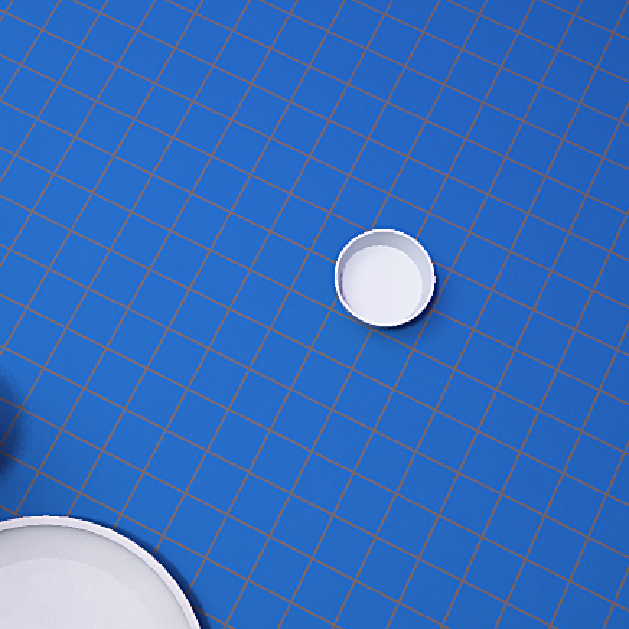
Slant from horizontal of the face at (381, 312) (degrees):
0°
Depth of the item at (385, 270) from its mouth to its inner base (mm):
16 millimeters
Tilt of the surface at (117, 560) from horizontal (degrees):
25°
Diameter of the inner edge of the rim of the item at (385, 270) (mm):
48 millimeters
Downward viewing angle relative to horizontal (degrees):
76°
